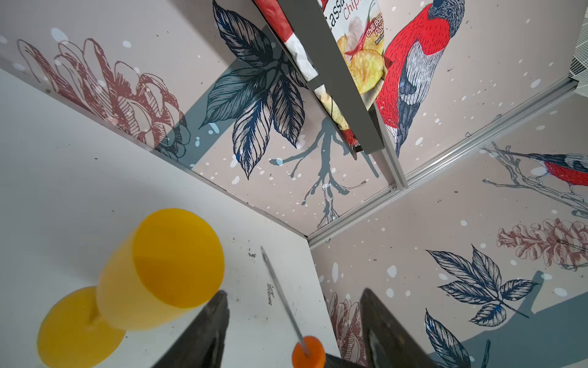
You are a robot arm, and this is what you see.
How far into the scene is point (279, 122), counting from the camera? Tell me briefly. 50.7 centimeters.
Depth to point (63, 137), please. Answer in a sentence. Point (63, 137) sits about 30.0 centimeters away.
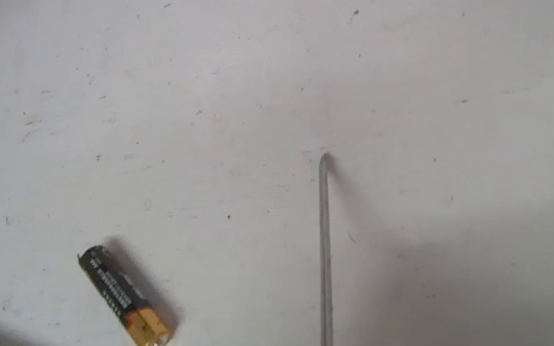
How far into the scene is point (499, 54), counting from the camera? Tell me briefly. 14.1 centimeters.
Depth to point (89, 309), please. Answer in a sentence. Point (89, 309) sits about 16.0 centimeters away.
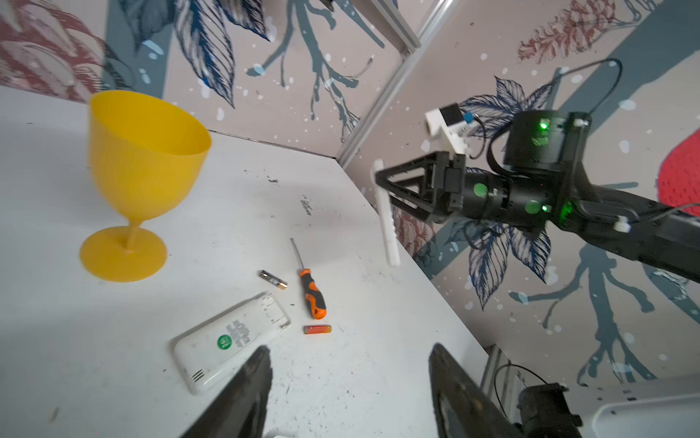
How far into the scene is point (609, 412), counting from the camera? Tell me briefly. 29.4 centimeters.
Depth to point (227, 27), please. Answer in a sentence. Point (227, 27) sits about 47.7 centimeters away.
